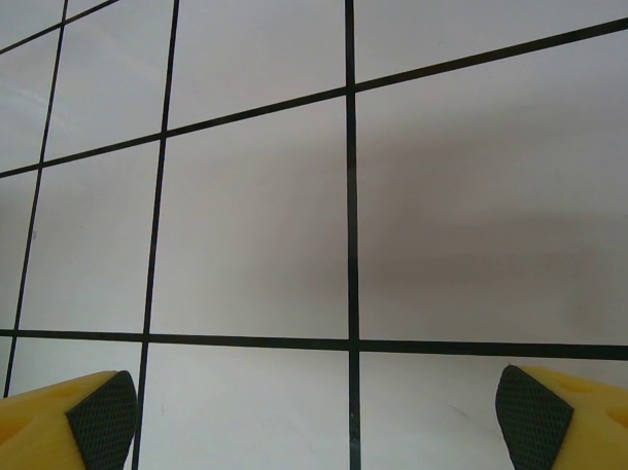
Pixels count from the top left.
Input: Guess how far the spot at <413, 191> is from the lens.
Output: ~0.146 metres
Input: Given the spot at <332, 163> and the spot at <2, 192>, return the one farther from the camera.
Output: the spot at <2, 192>
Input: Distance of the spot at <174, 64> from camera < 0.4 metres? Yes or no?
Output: yes
